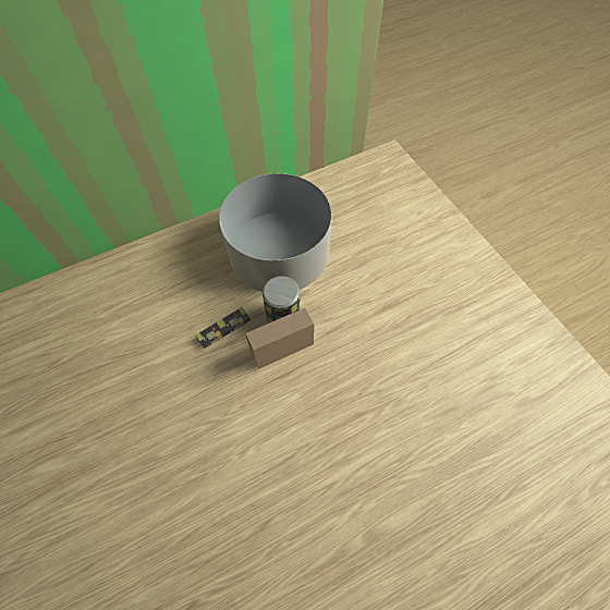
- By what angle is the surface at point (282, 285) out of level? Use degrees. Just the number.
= 0
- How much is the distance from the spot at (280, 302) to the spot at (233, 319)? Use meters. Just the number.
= 0.142
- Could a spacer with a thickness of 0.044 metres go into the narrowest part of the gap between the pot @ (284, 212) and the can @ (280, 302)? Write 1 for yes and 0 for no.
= 0
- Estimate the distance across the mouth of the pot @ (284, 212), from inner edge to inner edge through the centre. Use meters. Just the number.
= 0.237
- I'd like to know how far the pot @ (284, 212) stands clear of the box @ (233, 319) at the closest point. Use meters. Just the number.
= 0.058
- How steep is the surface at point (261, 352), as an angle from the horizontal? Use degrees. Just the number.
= 89
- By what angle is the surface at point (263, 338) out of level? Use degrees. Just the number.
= 1
